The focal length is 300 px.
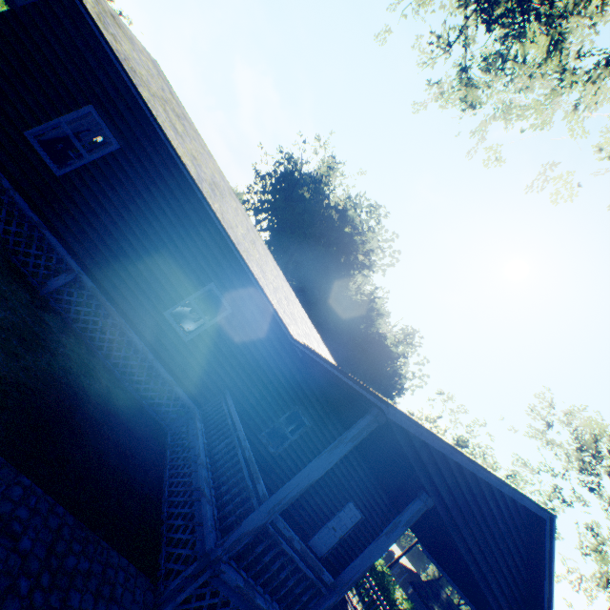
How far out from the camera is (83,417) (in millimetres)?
5816

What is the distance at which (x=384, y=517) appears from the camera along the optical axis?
12.8m

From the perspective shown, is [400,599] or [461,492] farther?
[400,599]

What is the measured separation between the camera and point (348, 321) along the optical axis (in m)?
43.3

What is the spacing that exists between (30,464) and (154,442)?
158 inches

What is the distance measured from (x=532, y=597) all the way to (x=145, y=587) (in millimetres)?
9805

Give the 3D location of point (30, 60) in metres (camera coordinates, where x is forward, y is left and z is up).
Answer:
(6.73, 6.05, 5.40)

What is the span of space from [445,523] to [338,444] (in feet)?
11.8

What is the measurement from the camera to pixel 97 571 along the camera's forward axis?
3.99m

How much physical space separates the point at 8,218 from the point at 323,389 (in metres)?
9.23

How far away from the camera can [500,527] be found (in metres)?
7.38

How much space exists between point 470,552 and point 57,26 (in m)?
15.2

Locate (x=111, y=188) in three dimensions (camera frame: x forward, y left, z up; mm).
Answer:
(7621, 4823, 2917)

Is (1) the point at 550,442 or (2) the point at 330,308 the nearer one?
(1) the point at 550,442

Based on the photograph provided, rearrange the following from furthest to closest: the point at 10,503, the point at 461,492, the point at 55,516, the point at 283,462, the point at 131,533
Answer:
the point at 283,462 → the point at 461,492 → the point at 131,533 → the point at 55,516 → the point at 10,503

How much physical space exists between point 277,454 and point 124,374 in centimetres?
555

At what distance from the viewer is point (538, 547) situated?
7.61 metres

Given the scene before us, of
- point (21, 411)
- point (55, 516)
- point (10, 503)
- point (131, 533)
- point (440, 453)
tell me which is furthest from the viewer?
point (440, 453)

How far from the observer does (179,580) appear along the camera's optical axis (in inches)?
180

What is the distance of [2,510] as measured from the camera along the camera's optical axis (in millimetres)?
3402

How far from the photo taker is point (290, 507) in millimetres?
10945

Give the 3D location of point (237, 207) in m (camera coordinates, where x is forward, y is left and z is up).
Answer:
(12.06, 2.66, 3.86)

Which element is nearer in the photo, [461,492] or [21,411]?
[21,411]
